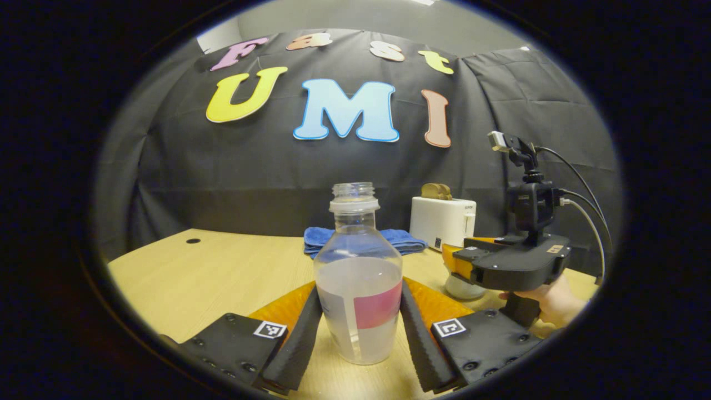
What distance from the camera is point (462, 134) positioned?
24.86 inches

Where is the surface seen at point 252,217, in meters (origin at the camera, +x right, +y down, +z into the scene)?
(-0.372, 0.055, 0.564)

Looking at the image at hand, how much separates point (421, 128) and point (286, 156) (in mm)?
520

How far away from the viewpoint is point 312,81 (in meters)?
0.519

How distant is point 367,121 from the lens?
1.872 ft

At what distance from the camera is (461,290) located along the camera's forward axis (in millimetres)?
216

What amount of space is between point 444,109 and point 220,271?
39.35 inches

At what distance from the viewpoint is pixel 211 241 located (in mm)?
433

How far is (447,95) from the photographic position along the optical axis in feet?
1.980

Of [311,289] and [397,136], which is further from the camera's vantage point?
[397,136]

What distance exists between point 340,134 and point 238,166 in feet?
1.293

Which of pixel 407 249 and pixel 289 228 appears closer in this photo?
pixel 407 249

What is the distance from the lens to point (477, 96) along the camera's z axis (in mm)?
613

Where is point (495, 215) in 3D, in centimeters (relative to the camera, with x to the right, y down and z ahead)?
(63.9, 5.7, 62.3)

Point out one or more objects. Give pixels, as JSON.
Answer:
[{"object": "capless water bottle", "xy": [358, 278]}]

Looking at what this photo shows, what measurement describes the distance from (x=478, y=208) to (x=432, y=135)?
0.401 metres

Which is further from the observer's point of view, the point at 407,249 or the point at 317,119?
the point at 317,119

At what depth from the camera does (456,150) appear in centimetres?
63.6
